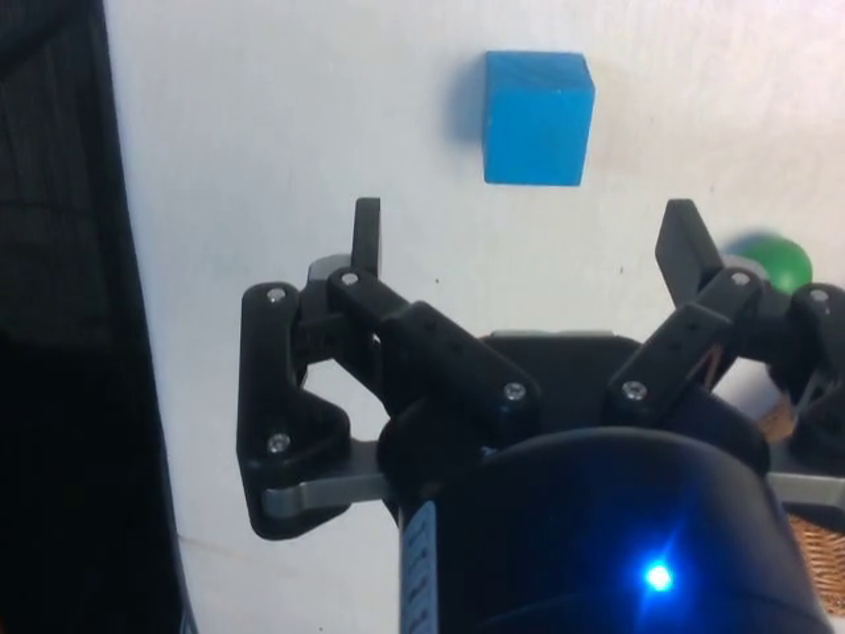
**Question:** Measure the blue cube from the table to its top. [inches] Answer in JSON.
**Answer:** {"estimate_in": 2.0}

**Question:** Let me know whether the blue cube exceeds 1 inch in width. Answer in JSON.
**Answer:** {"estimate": true}

